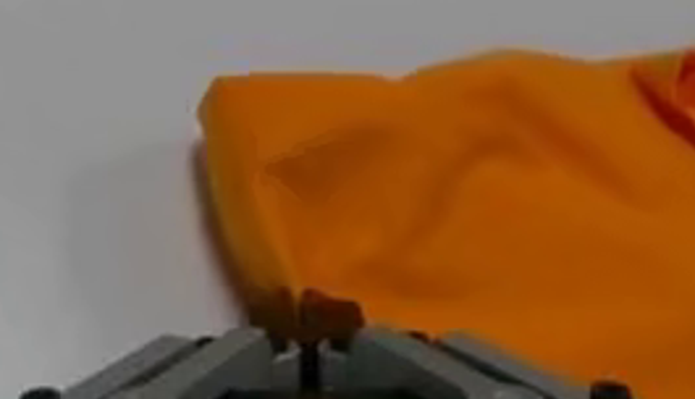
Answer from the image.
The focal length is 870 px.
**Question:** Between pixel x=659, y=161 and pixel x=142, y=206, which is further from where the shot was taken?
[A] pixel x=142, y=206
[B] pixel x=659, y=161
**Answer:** [B]

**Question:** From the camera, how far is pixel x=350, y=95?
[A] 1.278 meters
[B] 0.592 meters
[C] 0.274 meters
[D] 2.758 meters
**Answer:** [C]

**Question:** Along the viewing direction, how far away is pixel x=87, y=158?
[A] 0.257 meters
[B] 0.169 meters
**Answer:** [A]

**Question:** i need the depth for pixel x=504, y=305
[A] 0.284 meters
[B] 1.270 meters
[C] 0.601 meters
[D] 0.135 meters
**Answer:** [A]

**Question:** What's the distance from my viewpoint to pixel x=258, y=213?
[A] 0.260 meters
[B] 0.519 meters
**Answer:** [A]

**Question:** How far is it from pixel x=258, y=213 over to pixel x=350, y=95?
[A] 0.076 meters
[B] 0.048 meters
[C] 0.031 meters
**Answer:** [B]

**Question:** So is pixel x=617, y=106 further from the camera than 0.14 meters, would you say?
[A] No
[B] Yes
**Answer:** [B]

